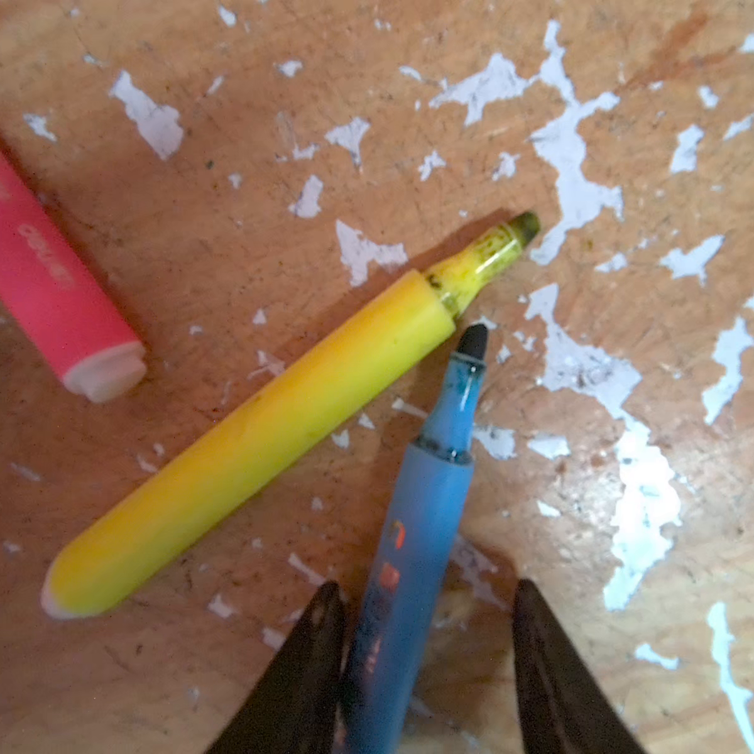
With the yellow pen near <395, 331> as reference, answer right or left: where is the stubby translucent cap near <110, 370> in the image?
Left
Compared with the blue pen near <437, 464>, which side is the stubby translucent cap near <110, 370> on in the image, left or right?
Left
The yellow pen near <395, 331> remains still. In the picture, must the blue pen near <437, 464> travel down or up to get to it?
Up
